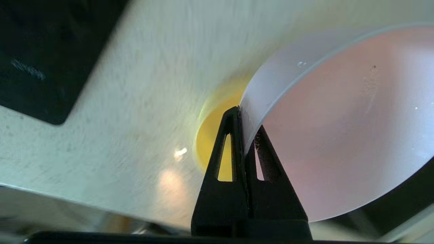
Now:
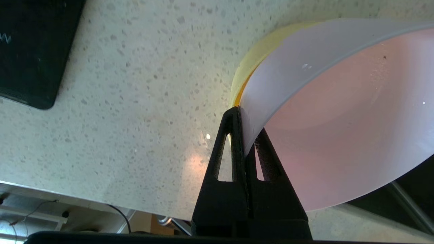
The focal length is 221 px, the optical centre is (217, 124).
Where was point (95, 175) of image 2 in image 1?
[87, 179]
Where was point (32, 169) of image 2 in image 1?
[32, 174]
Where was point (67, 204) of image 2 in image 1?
[23, 221]
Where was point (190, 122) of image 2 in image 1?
[169, 138]
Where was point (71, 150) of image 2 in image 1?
[70, 158]
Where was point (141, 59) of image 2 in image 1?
[136, 92]
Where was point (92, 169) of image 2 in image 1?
[85, 175]
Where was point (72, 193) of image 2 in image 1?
[63, 196]
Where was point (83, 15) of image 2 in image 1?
[98, 61]
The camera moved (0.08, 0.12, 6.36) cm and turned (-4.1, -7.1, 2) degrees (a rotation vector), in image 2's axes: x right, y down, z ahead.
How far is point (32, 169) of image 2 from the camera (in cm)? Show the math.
Same point in image 1: (32, 174)
Lens distortion: small
With the camera's turn undone = (32, 174) rotated by (4.1, 7.1, -2) degrees = (78, 159)
Parallax in x = 78 - 32 = 46 px
Pixels from centre = 78 - 217 = -139 px
Depth = (focal length · move right - pixels from centre · move ahead) / parallax = (221 · 0.08 - (-139) · 6.36) / 46 = (17.68 - (-884.04)) / 46 = 901.72 / 46 = 19.6 cm
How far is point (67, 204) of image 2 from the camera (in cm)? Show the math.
Same point in image 1: (23, 221)
Lens distortion: small
With the camera's turn undone = (23, 221) rotated by (4.1, 7.1, -2) degrees = (74, 200)
Parallax in x = 74 - 67 = 7 px, too small to triangulate
Depth by eye ≈ 134.9 cm
